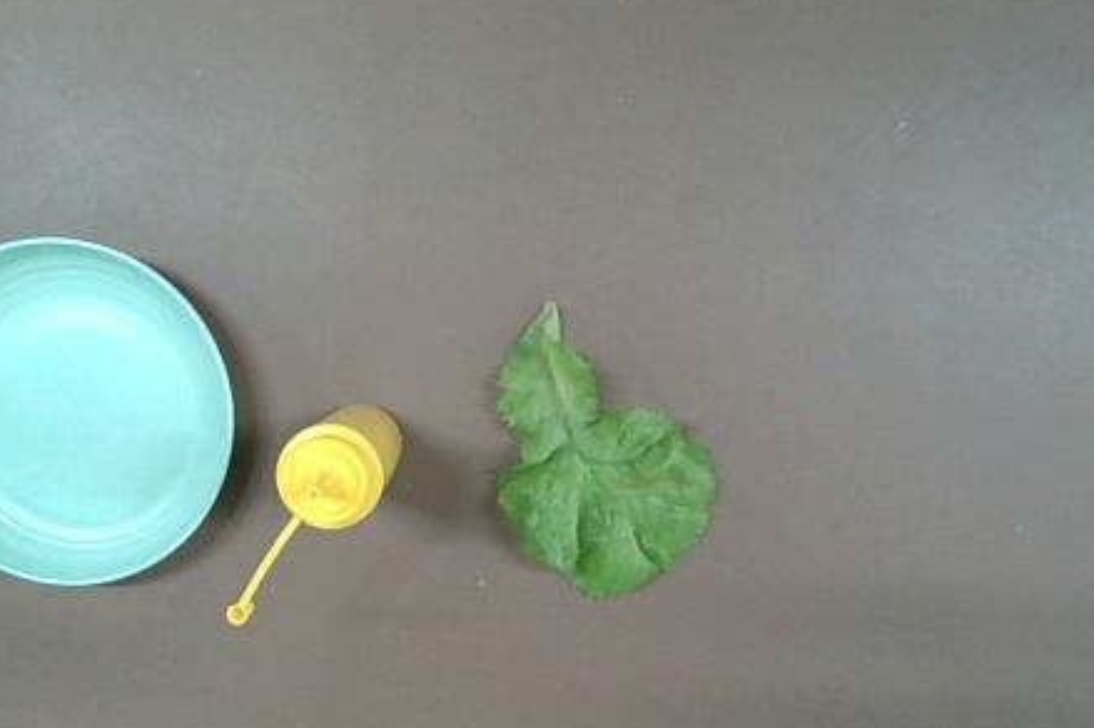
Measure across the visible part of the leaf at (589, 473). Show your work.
True size ≈ 14.2 cm
Edge pixels: (500, 389), (676, 556)
Size in the image = √((676 − 500)² + (556 − 389)²) = 243 px
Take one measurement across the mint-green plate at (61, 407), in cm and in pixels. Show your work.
True size ≈ 19.8 cm
Edge pixels: (61, 240), (61, 584)
Size in the image = 584 − 240 = 344 px
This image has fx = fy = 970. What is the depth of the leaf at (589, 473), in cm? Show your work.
Depth = focal length × true size / size in the image = 970 × 14.2 / 243 = 56.7 cm
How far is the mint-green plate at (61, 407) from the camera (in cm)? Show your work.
Depth = focal length × true size / size in the image = 970 × 19.8 / 344 = 55.8 cm
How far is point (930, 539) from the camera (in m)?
0.572
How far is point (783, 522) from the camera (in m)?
0.572
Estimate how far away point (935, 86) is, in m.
0.532
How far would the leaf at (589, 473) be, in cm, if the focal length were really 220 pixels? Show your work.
Depth = focal length × true size / size in the image = 220 × 14.2 / 243 = 12.9 cm
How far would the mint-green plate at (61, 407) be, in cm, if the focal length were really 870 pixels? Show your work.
Depth = focal length × true size / size in the image = 870 × 19.8 / 344 = 50.1 cm
